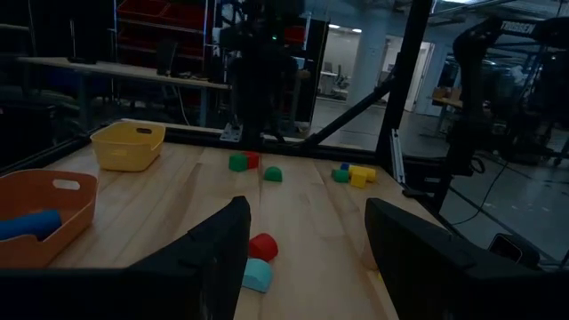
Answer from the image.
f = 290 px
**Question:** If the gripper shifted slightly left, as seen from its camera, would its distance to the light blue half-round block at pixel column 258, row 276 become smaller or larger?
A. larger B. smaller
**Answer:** B

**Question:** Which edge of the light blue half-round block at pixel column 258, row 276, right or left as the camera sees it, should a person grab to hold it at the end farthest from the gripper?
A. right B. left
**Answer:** B

